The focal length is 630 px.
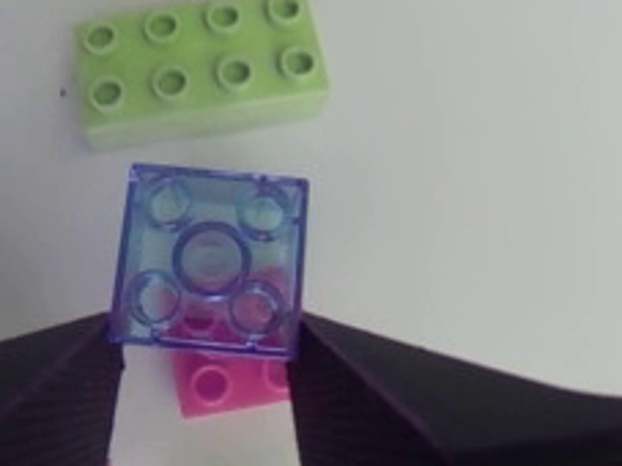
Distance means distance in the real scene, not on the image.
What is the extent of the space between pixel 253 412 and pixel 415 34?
11.8 centimetres

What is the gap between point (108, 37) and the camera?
5.83 inches

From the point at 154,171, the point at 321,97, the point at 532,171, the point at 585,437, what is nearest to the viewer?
the point at 585,437

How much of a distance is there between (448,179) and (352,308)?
0.04 metres

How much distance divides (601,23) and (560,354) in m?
0.11

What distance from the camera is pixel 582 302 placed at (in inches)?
6.83

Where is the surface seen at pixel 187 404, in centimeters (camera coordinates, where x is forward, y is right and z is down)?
(13.6, -2.7, 3.9)

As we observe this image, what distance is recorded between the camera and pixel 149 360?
154 millimetres

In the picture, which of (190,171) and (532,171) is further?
(532,171)

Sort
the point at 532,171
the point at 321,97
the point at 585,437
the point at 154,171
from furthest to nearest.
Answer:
1. the point at 532,171
2. the point at 321,97
3. the point at 154,171
4. the point at 585,437

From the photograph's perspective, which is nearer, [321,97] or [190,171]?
[190,171]

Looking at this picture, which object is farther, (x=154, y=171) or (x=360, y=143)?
(x=360, y=143)

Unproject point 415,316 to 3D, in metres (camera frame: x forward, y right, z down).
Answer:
(0.166, 0.028, 0.023)

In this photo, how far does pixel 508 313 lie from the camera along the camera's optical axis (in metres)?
0.17

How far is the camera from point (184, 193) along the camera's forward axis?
0.341 feet

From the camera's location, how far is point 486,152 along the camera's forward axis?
177 millimetres

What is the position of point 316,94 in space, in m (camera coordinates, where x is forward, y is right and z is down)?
(0.154, 0.002, -0.035)

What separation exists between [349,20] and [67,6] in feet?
0.28

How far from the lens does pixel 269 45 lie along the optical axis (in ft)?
0.50

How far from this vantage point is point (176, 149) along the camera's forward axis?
164 mm

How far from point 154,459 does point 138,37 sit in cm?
10.9

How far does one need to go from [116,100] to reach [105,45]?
0.053ft

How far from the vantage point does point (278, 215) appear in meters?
0.10
